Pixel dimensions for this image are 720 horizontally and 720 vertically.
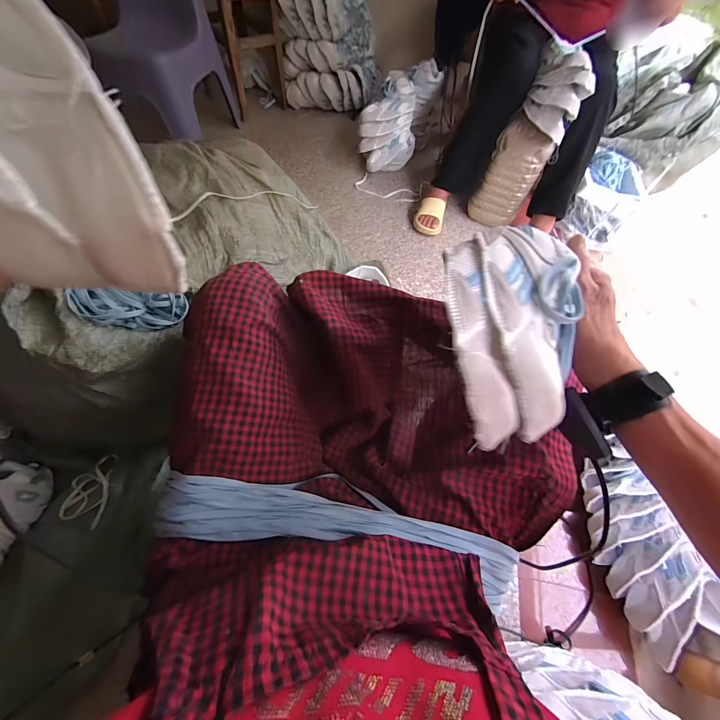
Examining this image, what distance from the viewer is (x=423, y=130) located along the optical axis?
1.324 m

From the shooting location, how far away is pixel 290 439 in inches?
15.22

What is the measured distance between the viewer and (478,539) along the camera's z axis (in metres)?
0.337

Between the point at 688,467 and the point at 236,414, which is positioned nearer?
the point at 688,467

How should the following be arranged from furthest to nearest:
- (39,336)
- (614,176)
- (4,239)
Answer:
1. (614,176)
2. (39,336)
3. (4,239)

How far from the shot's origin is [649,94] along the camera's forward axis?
110.1 centimetres

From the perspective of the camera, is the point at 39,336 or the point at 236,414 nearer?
the point at 236,414

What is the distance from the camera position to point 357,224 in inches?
44.87

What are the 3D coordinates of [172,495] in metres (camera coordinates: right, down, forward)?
(-0.201, 0.145, 0.335)

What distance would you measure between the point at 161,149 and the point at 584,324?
0.848 m

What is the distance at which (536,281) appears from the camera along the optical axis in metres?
0.280

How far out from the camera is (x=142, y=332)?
1.601 ft

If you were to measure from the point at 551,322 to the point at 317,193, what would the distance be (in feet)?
3.836

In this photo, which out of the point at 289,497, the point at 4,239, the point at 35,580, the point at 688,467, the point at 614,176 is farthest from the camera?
the point at 614,176

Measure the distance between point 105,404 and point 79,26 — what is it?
2.028m

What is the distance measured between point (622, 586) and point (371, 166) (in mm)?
1430

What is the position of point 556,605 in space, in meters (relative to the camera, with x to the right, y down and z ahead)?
(0.387, 0.485, 0.619)

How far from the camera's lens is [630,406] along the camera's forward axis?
27.7 centimetres

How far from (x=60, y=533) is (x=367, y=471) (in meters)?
0.658

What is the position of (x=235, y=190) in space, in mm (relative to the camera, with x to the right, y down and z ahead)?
(-279, -378, 701)

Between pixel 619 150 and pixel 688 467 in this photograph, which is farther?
pixel 619 150

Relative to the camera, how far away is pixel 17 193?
11.2 centimetres

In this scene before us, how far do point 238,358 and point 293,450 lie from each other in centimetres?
13.0
